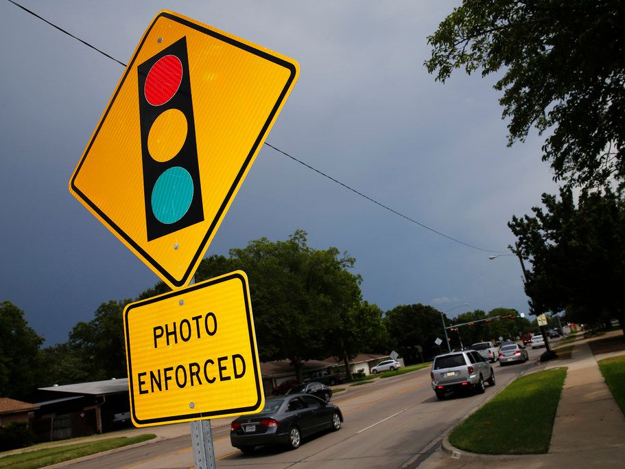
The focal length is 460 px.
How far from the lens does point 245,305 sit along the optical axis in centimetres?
163

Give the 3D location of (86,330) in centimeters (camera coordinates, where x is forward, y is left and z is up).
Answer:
(6512, 3211, -1363)

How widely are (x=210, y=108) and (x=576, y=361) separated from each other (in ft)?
89.5

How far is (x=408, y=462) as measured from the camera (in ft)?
29.6

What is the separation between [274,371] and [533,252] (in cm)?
3643

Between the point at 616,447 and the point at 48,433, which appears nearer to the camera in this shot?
the point at 616,447

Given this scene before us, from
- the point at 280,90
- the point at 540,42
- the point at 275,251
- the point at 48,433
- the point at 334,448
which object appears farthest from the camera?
the point at 275,251

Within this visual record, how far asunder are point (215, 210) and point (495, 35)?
31.9 feet

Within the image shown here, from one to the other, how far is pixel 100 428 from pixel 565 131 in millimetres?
36094

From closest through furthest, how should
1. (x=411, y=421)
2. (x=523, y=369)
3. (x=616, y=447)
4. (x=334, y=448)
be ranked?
(x=616, y=447)
(x=334, y=448)
(x=411, y=421)
(x=523, y=369)

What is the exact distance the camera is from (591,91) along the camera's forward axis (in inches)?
374

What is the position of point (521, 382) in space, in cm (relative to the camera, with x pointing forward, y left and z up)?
(1834, -843, -595)

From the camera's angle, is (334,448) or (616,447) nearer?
(616,447)

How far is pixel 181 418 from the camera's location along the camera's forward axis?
5.61 ft

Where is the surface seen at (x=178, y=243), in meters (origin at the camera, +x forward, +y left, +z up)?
(1.93, 0.57, -0.04)

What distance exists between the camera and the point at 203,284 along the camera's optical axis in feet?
5.66

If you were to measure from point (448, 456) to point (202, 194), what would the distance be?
8675 mm

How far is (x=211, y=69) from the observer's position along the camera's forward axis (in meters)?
2.06

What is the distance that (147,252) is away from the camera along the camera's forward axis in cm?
202

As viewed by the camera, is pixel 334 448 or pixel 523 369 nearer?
pixel 334 448

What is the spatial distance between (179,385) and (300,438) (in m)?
12.8

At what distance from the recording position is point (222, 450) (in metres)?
14.5

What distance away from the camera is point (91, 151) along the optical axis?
7.78 feet
